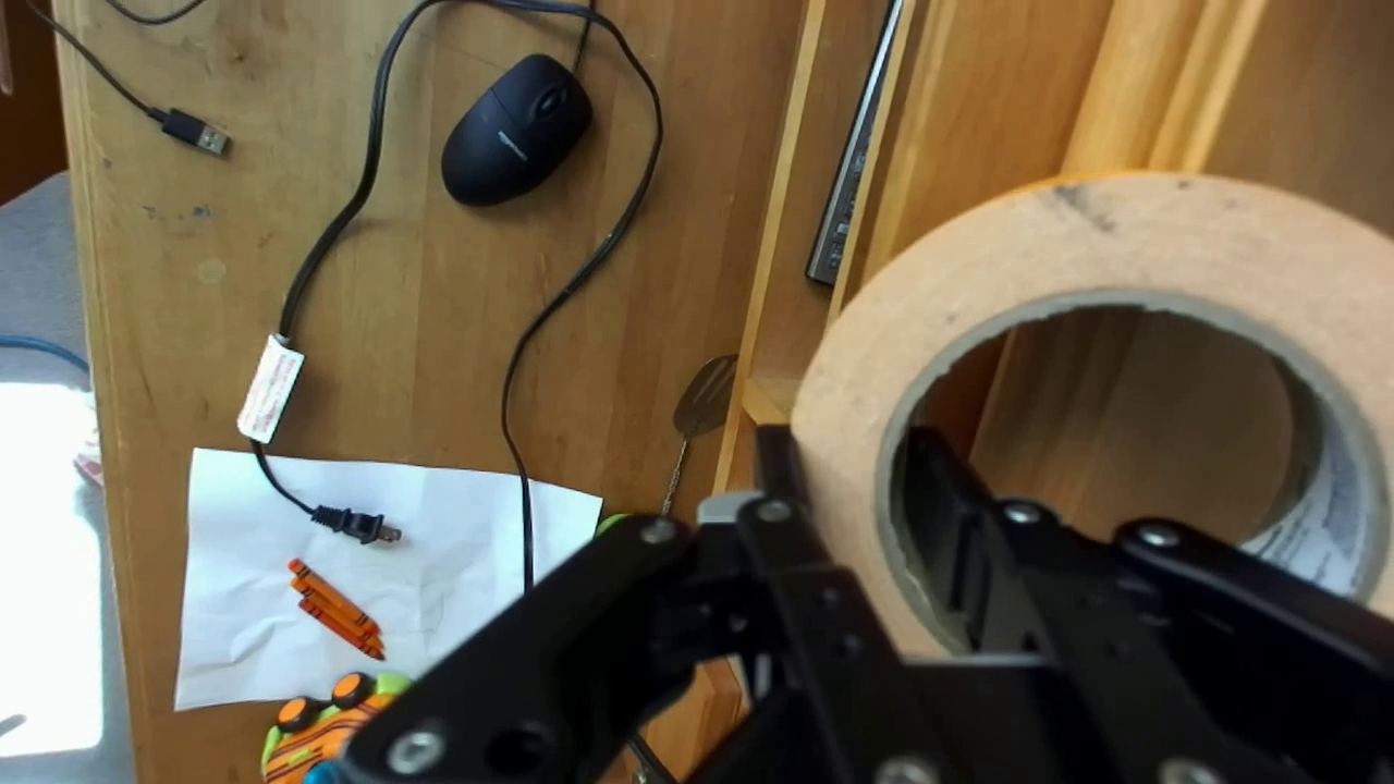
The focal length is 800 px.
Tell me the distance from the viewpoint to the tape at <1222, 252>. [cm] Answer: around 12.6 centimeters
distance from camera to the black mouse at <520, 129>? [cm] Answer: around 48.8 centimeters
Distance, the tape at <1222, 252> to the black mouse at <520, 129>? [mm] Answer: around 433 millimeters
